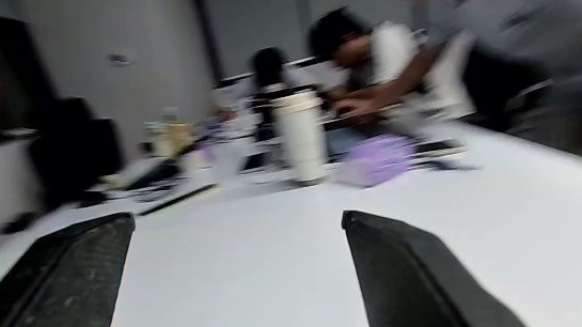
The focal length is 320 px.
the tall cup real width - 8.3 centimetres.
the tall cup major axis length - 18.3 centimetres.
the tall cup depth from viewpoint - 61.1 centimetres.
